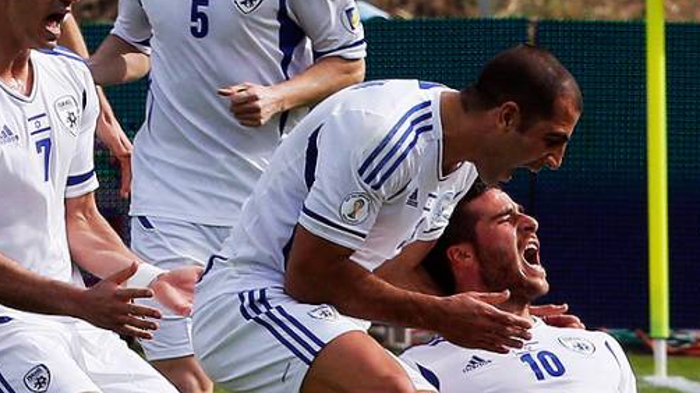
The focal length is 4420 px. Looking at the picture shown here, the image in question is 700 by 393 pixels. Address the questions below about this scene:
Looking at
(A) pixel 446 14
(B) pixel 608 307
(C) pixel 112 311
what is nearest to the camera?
(C) pixel 112 311

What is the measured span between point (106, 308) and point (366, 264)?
121 centimetres

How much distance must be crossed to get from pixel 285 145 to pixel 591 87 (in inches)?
801

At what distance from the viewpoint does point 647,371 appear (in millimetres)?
30661

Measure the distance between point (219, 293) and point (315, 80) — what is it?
3.27m

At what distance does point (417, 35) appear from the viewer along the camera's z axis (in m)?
32.2

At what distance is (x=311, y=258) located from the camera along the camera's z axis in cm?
1152

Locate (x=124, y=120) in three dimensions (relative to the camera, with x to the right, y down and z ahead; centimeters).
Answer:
(-165, -56, 3234)

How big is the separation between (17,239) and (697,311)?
20037 mm

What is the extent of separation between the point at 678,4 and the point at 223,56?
35885mm

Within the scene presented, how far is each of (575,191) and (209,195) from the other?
1686cm

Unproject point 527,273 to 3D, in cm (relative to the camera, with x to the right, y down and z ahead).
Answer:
(49, 21, 1225)

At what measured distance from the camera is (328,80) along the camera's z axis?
15411mm

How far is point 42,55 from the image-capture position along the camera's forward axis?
1301cm

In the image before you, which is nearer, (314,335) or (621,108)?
(314,335)

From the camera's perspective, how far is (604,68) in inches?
1276

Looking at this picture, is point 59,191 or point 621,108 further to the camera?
point 621,108

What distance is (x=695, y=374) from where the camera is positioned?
3052cm

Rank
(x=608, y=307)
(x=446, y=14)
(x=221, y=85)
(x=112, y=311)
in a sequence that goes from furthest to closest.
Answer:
(x=446, y=14), (x=608, y=307), (x=221, y=85), (x=112, y=311)

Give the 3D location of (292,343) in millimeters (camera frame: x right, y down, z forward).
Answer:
(-152, 387, 11629)

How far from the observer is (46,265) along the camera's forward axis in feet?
41.1

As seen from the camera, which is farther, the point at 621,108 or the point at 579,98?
the point at 621,108

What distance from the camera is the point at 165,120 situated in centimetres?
1587
